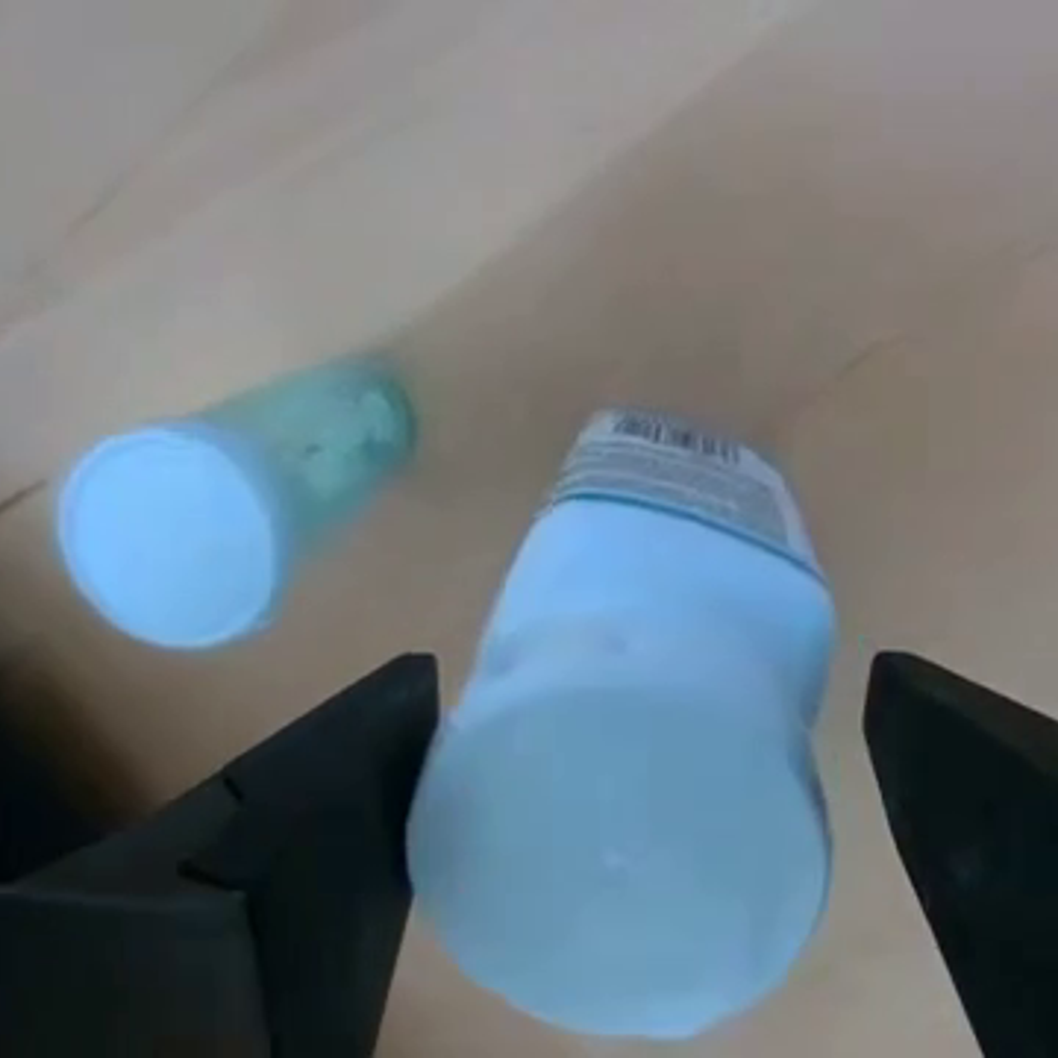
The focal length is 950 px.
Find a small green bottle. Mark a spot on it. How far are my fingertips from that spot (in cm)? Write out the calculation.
Where the fingertips would meet: pixel (649, 704), depth ≈ 11.0 cm
Small green bottle: pixel (216, 515), depth ≈ 10.6 cm
Ahead = object depth - fingertip depth = 10.6 - 11.0 = -0.4 cm
Right of the fingertips ≈ -4.9 cm
Down from the fingertips ≈ -2.2 cm
Distance = √(ahead² + right² + down²) = √((-0.4)² + (-4.9)² + (-2.2)²) = 5.4 cm
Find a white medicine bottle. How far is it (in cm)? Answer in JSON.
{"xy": [624, 794], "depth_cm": 8.3}
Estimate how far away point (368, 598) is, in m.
0.176
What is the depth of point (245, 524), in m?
0.106
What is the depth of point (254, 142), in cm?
15.2
